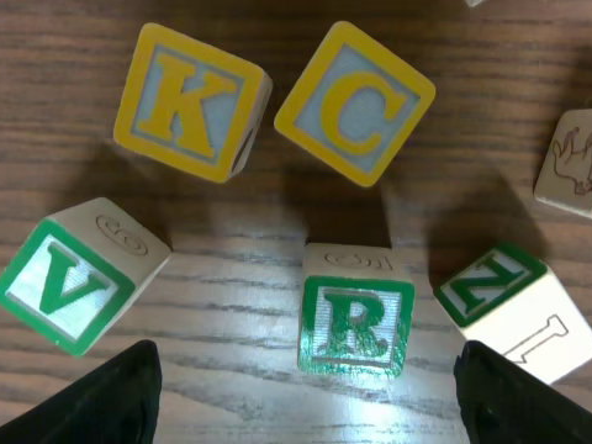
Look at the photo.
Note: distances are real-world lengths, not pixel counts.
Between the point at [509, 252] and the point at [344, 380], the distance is 0.073 m.
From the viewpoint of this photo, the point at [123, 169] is 0.131 m away.
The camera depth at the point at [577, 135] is 0.112 m.
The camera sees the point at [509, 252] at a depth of 0.125 m.
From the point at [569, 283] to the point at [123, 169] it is 0.156 m.
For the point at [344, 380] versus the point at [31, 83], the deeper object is the point at [344, 380].
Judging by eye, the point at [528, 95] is 0.122 m from the camera.
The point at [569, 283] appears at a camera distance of 0.136 m.
